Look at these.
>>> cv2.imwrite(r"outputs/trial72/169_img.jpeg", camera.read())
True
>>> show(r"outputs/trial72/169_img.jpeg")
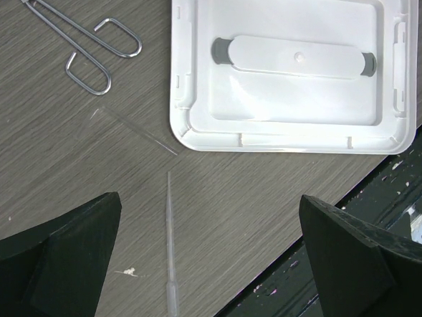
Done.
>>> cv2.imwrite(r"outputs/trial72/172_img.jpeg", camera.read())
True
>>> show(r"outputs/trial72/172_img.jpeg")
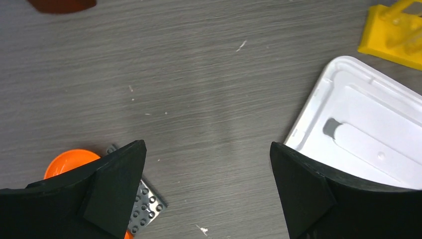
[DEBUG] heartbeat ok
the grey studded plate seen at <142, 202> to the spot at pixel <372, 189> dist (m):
0.311
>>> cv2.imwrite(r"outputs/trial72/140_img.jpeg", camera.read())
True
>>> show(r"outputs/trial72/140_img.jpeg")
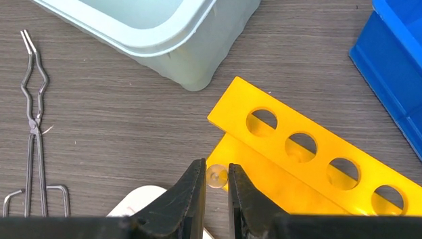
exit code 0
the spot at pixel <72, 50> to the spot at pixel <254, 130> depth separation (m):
0.155
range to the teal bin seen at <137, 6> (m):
0.359
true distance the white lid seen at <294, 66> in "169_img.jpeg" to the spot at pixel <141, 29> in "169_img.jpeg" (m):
0.173
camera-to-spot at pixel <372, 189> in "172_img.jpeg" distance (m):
0.066
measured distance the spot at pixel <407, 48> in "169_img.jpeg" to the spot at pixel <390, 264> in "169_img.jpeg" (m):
0.399
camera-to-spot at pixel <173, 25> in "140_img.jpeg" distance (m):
0.173
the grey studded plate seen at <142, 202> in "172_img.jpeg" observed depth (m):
0.317
